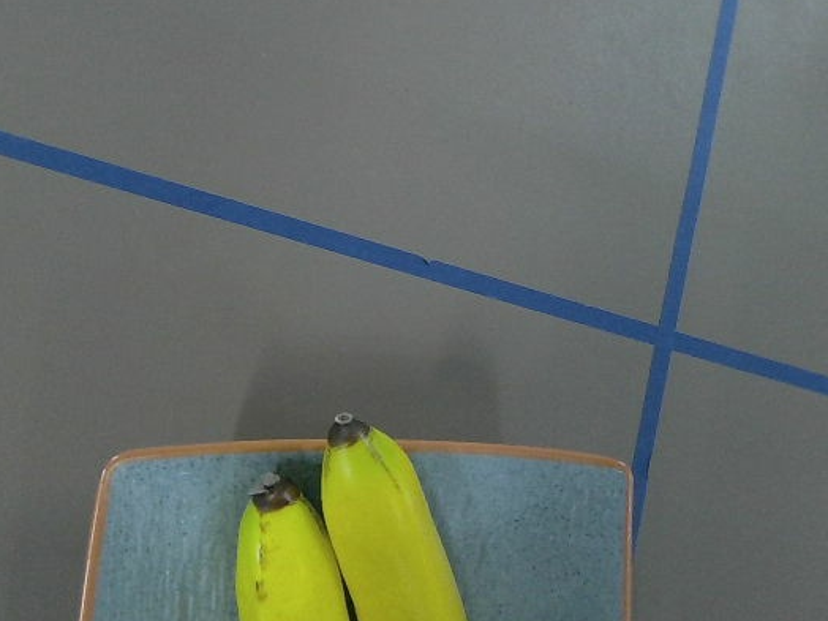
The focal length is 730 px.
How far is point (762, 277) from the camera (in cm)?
40.2
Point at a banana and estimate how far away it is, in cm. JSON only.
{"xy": [381, 528], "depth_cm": 25.9}
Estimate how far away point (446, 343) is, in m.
0.36
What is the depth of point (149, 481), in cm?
26.1
